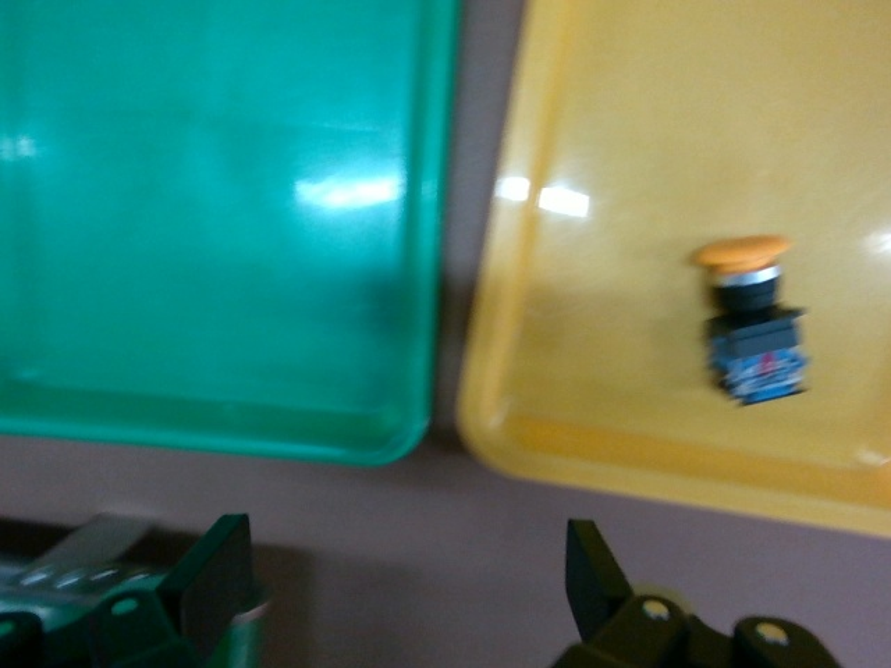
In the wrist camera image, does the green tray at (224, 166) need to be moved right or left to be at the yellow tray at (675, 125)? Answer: right
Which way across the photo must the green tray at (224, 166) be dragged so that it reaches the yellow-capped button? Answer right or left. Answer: right
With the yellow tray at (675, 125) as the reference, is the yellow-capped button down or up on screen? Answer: down
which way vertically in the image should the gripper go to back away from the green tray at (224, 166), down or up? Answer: down
